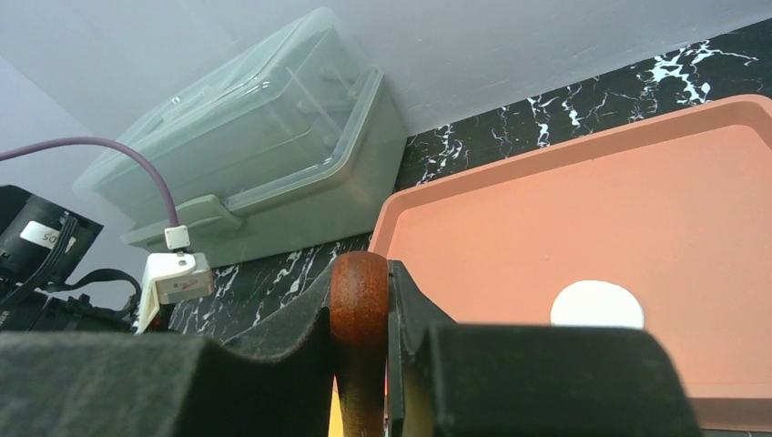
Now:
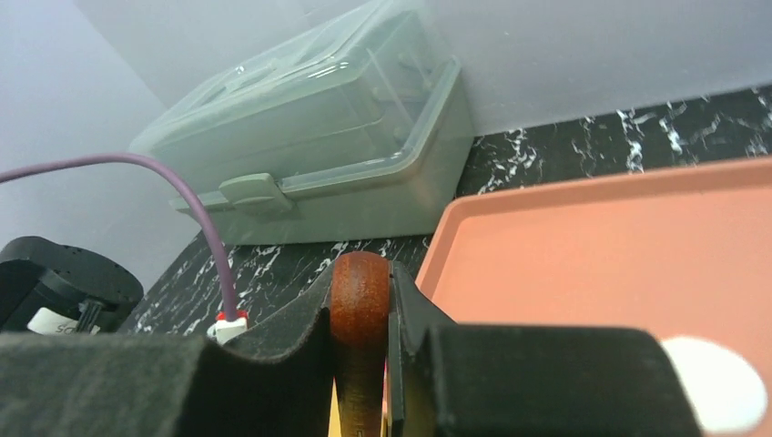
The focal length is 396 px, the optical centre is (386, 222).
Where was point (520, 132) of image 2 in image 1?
[447, 127]
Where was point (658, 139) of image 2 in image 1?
[561, 118]
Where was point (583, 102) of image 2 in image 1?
[497, 93]
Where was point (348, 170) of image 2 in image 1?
[286, 181]
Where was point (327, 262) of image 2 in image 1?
[283, 272]
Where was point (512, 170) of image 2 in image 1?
[443, 162]
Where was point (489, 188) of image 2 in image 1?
[423, 182]
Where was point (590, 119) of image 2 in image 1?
[505, 108]
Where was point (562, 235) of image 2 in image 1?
[485, 212]
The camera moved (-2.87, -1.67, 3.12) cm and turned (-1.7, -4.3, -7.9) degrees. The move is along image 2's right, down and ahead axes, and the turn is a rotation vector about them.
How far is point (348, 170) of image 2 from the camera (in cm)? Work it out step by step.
In image 1: (286, 181)
Lens distortion: small
Without the rotation = (286, 181) rotated by (1.7, 4.3, 7.9) degrees = (324, 159)
Shift in x = 324 − 348 = -24 px
Pixels from centre = 324 − 386 = -62 px
Depth = (focal length × move right − pixels from centre × move ahead) ÷ shift = (396 × (-2.87) − (-62) × 3.12) ÷ (-24) = (-1136.52 − (-193.44)) ÷ (-24) = -943.08 ÷ (-24) = 39.3 cm
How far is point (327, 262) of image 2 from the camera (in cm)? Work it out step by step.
In image 1: (283, 272)
Lens distortion: small
Without the rotation = (283, 272) rotated by (1.7, 4.3, 7.9) degrees = (309, 247)
Shift in x = 309 − 327 = -18 px
Pixels from centre = 309 − 386 = -77 px
Depth = (focal length × move right − pixels from centre × move ahead) ÷ shift = (396 × (-2.87) − (-77) × 3.12) ÷ (-18) = (-1136.52 − (-240.24)) ÷ (-18) = -896.28 ÷ (-18) = 49.8 cm
